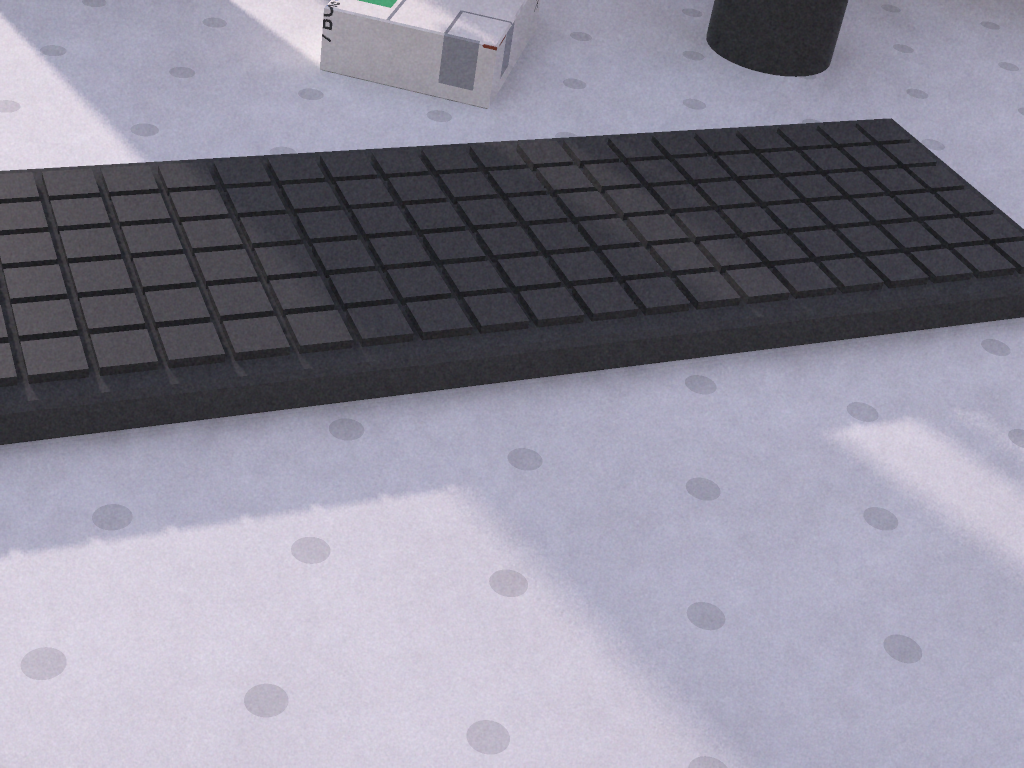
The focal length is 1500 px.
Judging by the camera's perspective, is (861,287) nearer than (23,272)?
No

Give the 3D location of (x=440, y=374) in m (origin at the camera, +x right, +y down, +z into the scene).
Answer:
(-0.021, -0.003, 0.451)

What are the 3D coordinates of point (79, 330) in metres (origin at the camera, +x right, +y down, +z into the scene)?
(-0.125, -0.015, 0.433)

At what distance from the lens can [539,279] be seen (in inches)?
19.08

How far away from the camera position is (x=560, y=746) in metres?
0.352

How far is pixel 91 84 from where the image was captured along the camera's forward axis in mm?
586

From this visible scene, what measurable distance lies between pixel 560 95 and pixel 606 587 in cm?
29.8

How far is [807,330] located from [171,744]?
259mm

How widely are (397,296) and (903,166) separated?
0.234 meters

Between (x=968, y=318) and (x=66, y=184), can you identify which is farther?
(x=968, y=318)

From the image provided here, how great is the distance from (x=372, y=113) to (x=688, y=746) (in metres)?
0.326

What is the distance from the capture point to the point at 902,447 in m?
0.468

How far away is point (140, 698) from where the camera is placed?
1.135ft

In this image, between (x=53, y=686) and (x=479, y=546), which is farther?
(x=479, y=546)

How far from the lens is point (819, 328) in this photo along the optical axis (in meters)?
0.502

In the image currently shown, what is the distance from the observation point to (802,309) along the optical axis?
0.498m

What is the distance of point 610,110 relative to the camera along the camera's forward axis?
2.077 feet
